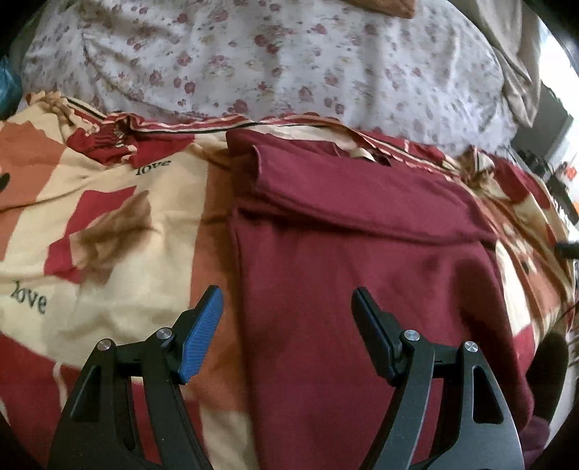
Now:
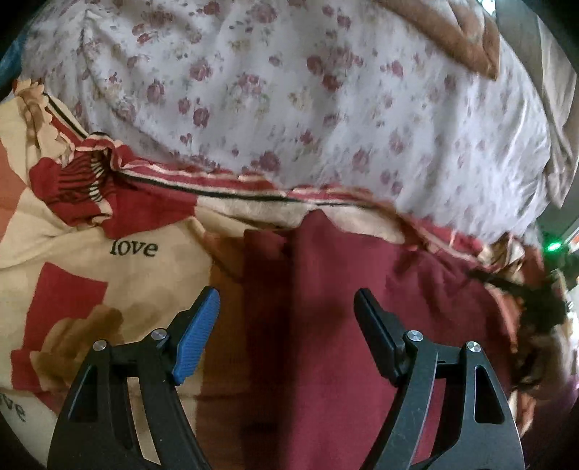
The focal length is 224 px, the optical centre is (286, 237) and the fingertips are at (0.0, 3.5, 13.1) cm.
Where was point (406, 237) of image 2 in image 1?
[358, 144]
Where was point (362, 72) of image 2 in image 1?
[293, 37]
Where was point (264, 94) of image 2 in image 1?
[229, 65]
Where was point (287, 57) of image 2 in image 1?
[240, 40]
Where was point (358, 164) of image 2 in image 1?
[303, 96]
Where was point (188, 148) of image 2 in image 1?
[184, 108]
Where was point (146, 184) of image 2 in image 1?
[157, 134]
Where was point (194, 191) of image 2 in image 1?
[192, 132]
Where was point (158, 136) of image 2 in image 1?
[162, 104]
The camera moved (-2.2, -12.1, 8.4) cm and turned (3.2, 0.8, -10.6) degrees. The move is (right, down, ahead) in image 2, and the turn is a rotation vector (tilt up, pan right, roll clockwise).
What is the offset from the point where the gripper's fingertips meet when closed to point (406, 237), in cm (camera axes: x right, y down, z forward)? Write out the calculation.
Same point in image 1: (358, 144)
Lens distortion: too large to triangulate
Depth ≈ 28.4 cm
Right of the camera ≈ 16.9 cm
Down from the camera ≈ 0.0 cm
Offset = (right, down, depth) − fingertips = (16.9, 0.0, 28.4) − (0.0, 3.5, 13.1) = (16.9, -3.5, 15.3) cm
Between the fingers? no
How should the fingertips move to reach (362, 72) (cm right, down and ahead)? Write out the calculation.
Same point in image 1: (293, 37)
Lens distortion: large, but it has little effect on this depth
Corrected for the turn = (293, 37) rotated by (-3.2, -0.8, 10.6) degrees = (323, 63)
Parallax in x = 323 − 362 = -39 px
Pixels from centre = 323 − 286 = 37 px
Depth = (focal length × move right − pixels from centre × move ahead) ÷ parallax = (224 × (-2.2) − 37 × 8.4) ÷ (-39) = (-492.8 − 310.8) ÷ (-39) = -803.6 ÷ (-39) = 20.6 cm
Right of the camera ≈ 9.2 cm
Down from the camera ≈ -20.2 cm
Offset = (right, down, depth) − fingertips = (9.2, -20.2, 20.6) − (0.0, 3.5, 13.1) = (9.2, -23.7, 7.5) cm
Between the fingers? no
